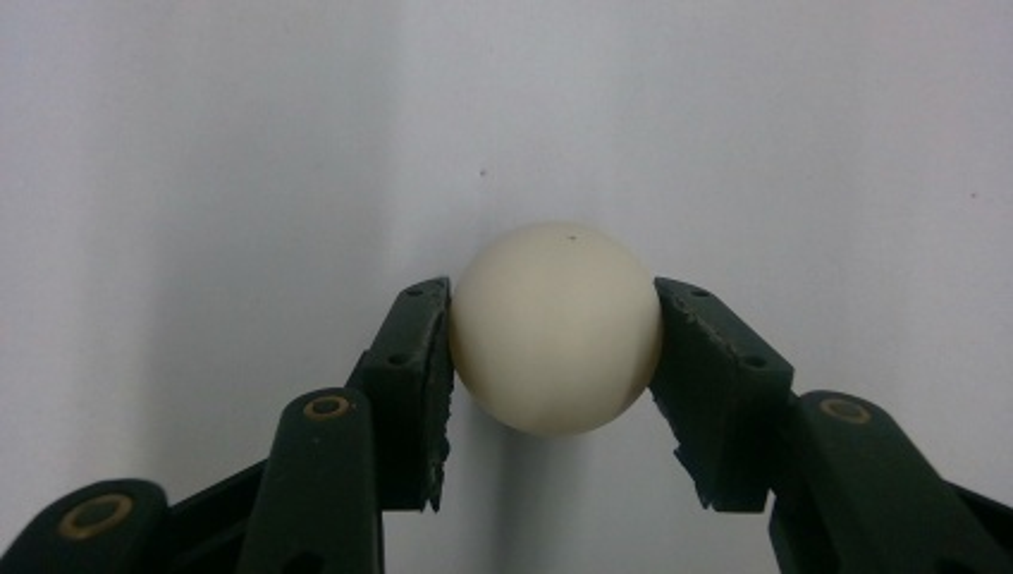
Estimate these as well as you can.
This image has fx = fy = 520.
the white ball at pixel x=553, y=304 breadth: 3.4 cm
